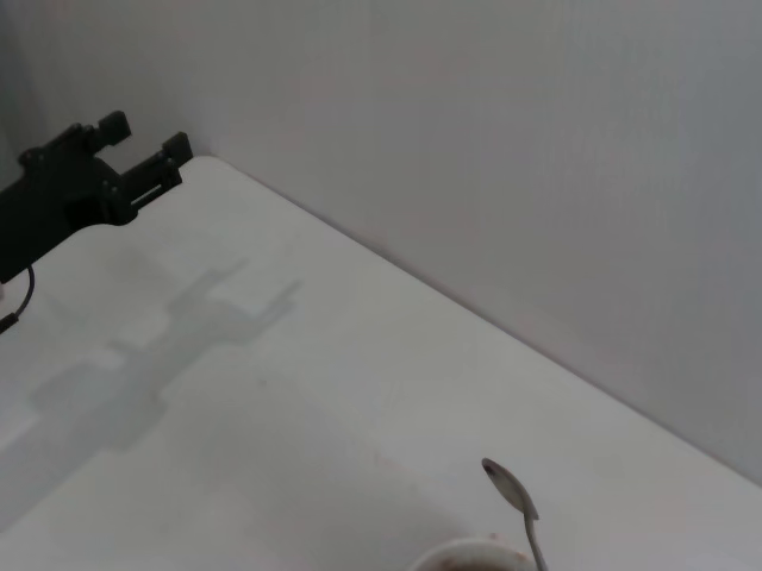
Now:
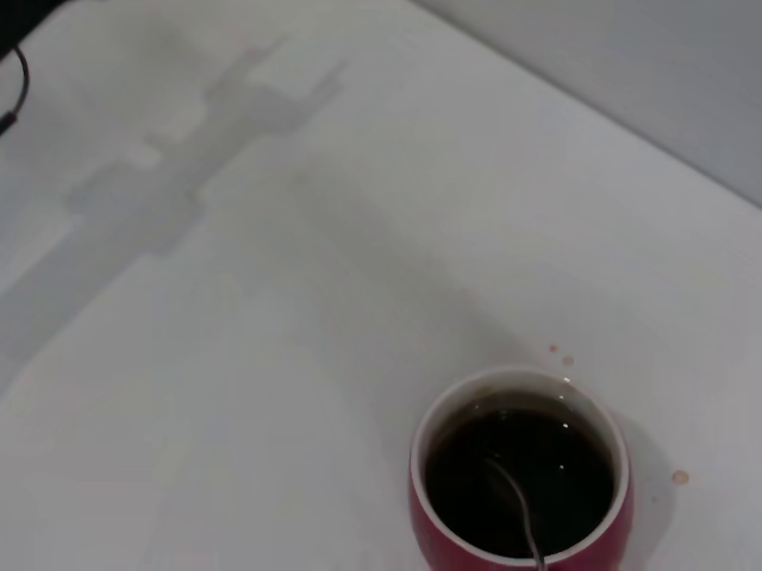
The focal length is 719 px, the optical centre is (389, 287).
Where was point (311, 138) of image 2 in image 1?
[268, 347]
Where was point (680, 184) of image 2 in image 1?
[582, 395]
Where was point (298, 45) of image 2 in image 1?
[254, 270]
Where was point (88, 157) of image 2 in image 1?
[54, 360]
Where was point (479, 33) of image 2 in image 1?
[411, 268]
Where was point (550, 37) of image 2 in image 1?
[472, 274]
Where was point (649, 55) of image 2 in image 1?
[552, 292]
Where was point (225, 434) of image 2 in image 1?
out of view
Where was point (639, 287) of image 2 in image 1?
[559, 480]
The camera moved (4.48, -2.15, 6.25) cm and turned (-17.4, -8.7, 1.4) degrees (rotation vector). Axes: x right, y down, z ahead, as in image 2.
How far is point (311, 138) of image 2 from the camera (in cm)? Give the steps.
In image 1: (268, 347)
Lens distortion: small
Without the rotation = (268, 347) rotated by (17.4, 8.7, -1.4) degrees = (377, 128)
Shift in x = 377 - 311 = 66 px
Pixels from centre = 377 - 389 = -12 px
Depth = (focal length · move right - pixels from centre · move ahead) / shift = (719 · 4.48 - (-12) · 6.25) / 66 = (3221.12 - (-75)) / 66 = 3296.12 / 66 = 49.9 cm
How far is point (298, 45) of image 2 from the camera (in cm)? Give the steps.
In image 1: (254, 270)
Lens distortion: small
Without the rotation = (254, 270) rotated by (17.4, 8.7, -1.4) degrees = (358, 47)
Shift in x = 358 - 298 = 60 px
Pixels from centre = 358 - 389 = -31 px
Depth = (focal length · move right - pixels from centre · move ahead) / shift = (719 · 4.48 - (-31) · 6.25) / 60 = (3221.12 - (-193.75)) / 60 = 3414.87 / 60 = 56.9 cm
